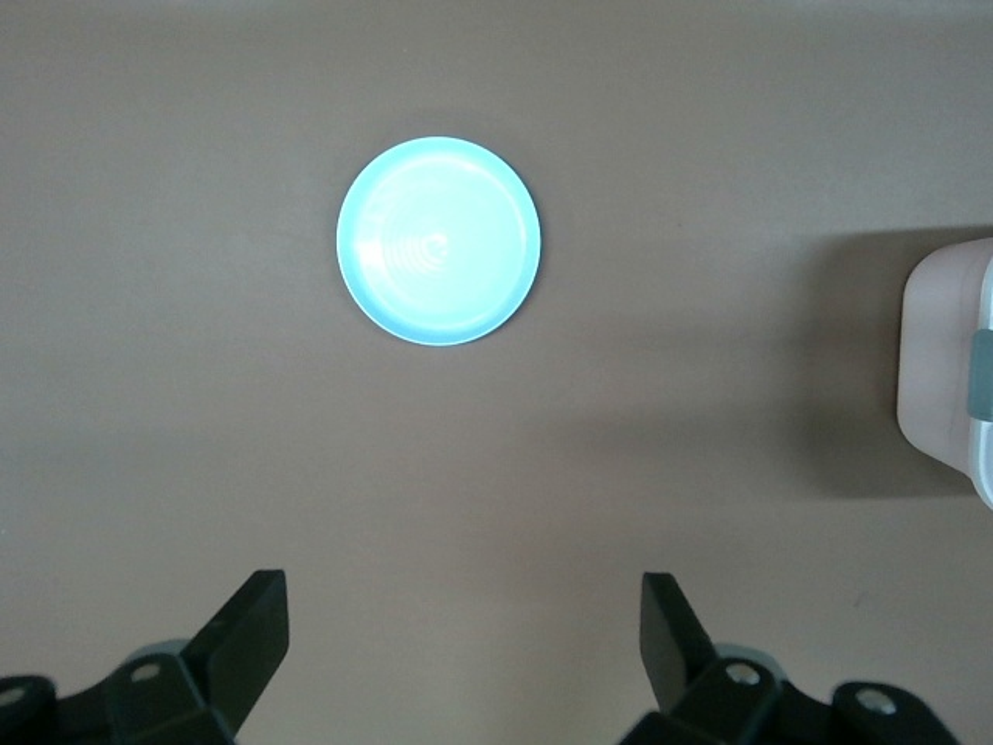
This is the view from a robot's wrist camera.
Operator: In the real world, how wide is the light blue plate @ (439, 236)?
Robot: 7.3 inches
